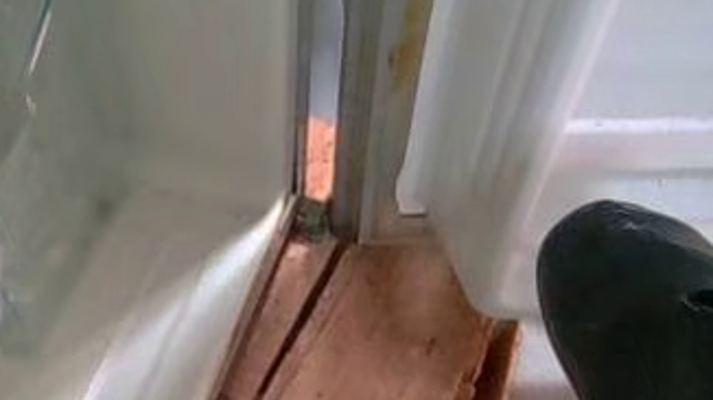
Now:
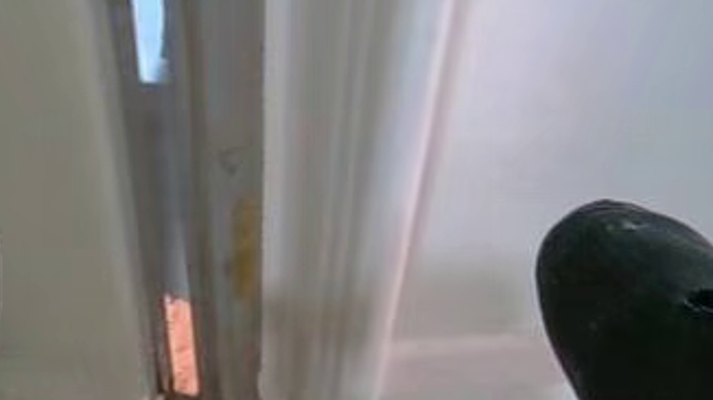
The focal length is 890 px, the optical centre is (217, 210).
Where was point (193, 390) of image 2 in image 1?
[325, 194]
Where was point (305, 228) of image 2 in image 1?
[477, 19]
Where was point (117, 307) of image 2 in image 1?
[269, 98]
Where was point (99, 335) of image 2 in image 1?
[248, 126]
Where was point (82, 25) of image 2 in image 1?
out of view
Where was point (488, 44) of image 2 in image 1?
out of view
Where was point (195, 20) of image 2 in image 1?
out of view
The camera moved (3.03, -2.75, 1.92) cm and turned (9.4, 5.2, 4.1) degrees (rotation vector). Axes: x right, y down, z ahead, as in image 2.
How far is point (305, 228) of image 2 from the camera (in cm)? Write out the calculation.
Match in image 1: (477, 19)
Lens distortion: small
With the camera's turn undone = (477, 19) rotated by (-9.4, -5.2, -4.1) degrees = (378, 156)
Shift in x = 378 - 305 = 73 px
Pixels from centre = 378 - 217 = 161 px
Depth = (focal length × move right - pixels from centre × move ahead) / shift = (890 × 3.03 - 161 × 1.92) / 73 = (2696.7 - 309.12) / 73 = 2387.58 / 73 = 32.7 cm
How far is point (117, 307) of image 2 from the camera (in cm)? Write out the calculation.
Match in image 1: (269, 98)
Lens distortion: small
With the camera's turn undone = (269, 98) rotated by (-9.4, -5.2, -4.1) degrees = (185, 244)
Shift in x = 185 - 117 = 68 px
Pixels from centre = 185 - 217 = -32 px
Depth = (focal length × move right - pixels from centre × move ahead) / shift = (890 × 3.03 - (-32) × 1.92) / 68 = (2696.7 - (-61.44)) / 68 = 2758.14 / 68 = 40.6 cm
